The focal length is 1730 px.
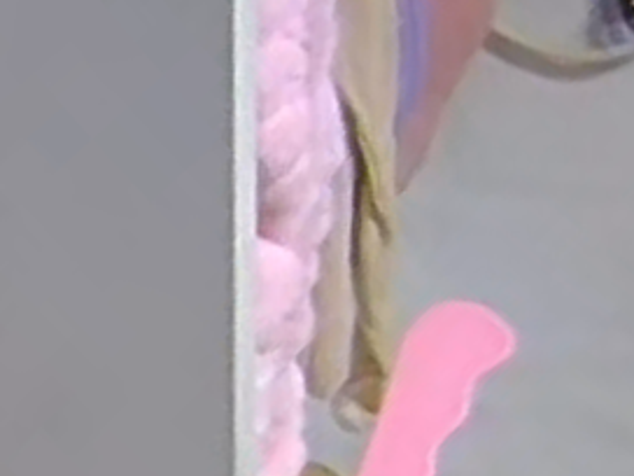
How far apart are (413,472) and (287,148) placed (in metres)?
0.200

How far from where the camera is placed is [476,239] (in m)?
1.073

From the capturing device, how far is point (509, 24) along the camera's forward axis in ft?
3.286

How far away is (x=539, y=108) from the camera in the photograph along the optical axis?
3.394 feet

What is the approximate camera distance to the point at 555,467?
1162 millimetres

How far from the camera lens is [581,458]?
3.787ft

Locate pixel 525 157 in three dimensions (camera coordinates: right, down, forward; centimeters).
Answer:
(12.7, -4.9, 105.2)

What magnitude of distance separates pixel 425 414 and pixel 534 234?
19.76 inches

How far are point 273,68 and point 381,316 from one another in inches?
14.77

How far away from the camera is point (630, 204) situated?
41.76 inches

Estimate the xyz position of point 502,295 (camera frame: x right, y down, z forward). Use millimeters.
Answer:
(117, 36, 1094)

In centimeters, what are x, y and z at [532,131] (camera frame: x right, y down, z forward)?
(13.0, -6.4, 104.2)

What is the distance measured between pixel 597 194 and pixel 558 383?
142mm

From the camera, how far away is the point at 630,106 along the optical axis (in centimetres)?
102.3

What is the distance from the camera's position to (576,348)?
1.110m

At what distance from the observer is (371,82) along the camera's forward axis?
721 mm

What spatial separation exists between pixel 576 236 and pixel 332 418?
318 millimetres
